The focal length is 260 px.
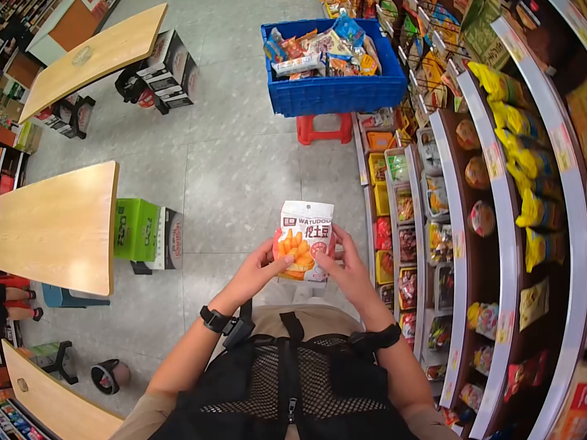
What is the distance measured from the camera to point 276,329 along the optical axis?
49.8 cm

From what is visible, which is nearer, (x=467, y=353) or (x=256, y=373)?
(x=256, y=373)

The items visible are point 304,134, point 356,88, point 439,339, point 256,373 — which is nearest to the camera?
point 256,373

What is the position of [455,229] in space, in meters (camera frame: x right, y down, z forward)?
(0.450, 0.029, 0.604)

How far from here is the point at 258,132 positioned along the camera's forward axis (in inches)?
66.86

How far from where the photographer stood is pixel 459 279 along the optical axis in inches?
22.90

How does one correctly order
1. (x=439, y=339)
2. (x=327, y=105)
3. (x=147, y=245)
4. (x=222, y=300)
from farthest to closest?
(x=147, y=245) → (x=327, y=105) → (x=439, y=339) → (x=222, y=300)

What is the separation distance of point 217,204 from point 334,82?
1.105m

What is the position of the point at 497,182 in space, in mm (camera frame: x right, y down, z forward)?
(442, -75, 415)

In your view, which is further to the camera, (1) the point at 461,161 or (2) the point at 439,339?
(2) the point at 439,339

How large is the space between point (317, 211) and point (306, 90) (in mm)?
706

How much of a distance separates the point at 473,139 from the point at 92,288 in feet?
4.963

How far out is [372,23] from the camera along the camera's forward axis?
3.097 feet

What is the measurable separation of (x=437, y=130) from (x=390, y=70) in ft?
1.651

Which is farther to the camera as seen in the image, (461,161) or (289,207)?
(461,161)

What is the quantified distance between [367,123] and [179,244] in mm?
1398

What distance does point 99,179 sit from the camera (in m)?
0.890

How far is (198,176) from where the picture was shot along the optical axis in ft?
5.573

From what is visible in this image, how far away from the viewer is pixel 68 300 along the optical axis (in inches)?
47.45

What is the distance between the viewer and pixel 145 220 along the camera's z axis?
1.234 metres

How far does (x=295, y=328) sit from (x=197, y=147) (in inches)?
63.06

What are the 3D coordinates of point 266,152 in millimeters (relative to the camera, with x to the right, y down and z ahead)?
(-176, -457, 1679)

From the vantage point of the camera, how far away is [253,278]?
43.5 centimetres
